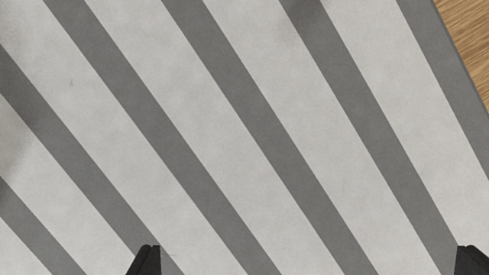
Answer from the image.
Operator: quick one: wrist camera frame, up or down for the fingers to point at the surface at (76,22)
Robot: up
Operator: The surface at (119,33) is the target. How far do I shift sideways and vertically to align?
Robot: left by 2.3in, then up by 2.6in
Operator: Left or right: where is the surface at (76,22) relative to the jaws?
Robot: left
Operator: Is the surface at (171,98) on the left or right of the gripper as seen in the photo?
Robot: left
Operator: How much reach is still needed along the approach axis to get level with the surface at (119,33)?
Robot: approximately 0.9in
